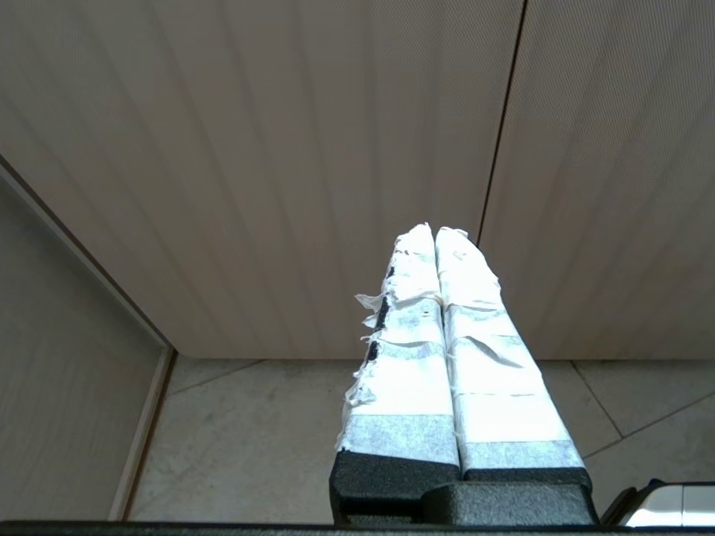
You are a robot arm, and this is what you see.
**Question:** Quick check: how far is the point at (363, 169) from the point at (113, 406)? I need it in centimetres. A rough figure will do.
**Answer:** 50 cm

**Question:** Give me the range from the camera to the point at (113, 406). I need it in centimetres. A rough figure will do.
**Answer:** 67 cm

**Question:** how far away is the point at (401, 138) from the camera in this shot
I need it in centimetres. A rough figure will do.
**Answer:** 38 cm

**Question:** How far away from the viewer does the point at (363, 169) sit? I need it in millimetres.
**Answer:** 413 mm

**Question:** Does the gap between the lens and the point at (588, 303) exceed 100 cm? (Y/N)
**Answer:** N

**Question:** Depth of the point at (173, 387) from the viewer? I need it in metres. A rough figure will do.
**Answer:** 0.80 m

